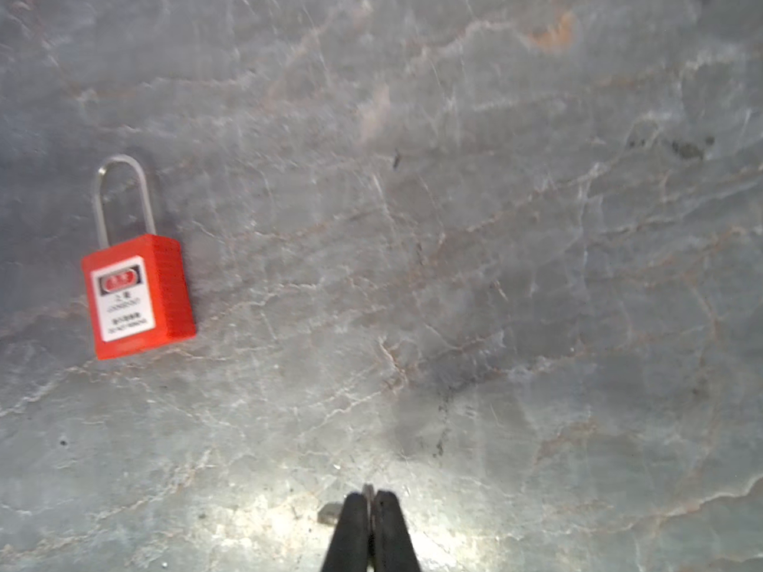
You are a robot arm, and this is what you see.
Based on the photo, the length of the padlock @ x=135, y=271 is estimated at 0.10m.
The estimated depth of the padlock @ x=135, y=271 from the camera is 0.17m.
